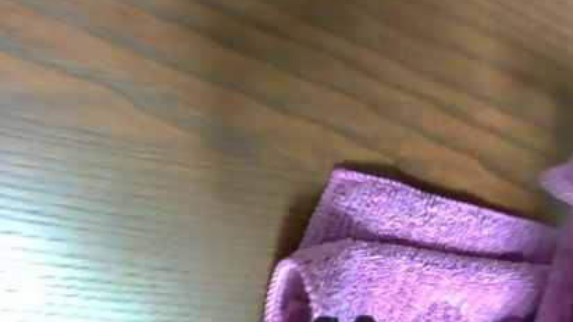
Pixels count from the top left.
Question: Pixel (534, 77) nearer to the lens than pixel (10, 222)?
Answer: Nope.

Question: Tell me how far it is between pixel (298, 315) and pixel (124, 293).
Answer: Best guess: 6.5 cm.

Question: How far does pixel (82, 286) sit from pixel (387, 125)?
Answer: Roughly 12.9 cm.

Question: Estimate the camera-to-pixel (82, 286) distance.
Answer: Depth: 16.5 cm.

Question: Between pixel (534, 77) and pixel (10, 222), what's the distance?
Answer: About 21.9 cm.

